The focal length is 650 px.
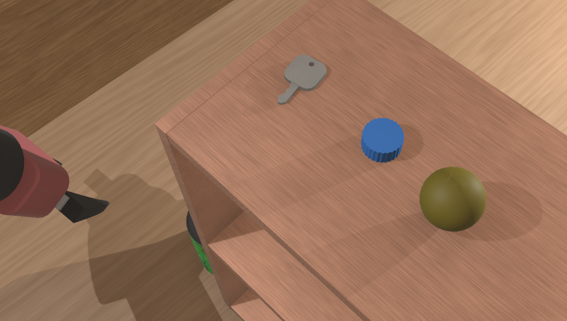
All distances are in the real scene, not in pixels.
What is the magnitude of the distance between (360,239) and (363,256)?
11mm

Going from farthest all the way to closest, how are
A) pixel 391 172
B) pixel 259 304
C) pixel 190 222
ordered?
pixel 259 304 → pixel 190 222 → pixel 391 172

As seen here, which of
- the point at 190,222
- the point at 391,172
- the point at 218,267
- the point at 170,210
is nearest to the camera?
the point at 391,172

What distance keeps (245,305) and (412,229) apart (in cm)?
44.4

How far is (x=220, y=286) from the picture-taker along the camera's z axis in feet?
2.466

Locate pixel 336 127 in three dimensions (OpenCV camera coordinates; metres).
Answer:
(0.037, -0.023, 0.449)

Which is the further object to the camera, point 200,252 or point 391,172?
point 200,252

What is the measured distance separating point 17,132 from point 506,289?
0.482 metres

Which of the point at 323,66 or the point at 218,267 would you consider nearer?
the point at 323,66

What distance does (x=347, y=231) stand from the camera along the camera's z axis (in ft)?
1.347

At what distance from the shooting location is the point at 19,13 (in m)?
1.973

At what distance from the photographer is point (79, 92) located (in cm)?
181.9

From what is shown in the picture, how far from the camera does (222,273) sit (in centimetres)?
71.6

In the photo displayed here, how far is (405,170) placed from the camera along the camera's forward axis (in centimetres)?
43.0

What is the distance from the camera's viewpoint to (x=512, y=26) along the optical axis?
1029mm

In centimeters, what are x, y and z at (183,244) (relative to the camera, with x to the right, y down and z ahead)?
(-13.4, 11.3, 86.7)

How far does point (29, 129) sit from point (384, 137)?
1538 mm

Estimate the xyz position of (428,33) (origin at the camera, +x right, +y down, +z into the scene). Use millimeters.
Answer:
(231, -203, 1028)

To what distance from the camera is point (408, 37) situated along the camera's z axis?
485 mm

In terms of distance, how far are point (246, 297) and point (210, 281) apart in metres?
0.056

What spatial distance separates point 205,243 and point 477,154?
29.9 centimetres

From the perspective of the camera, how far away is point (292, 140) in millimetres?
445
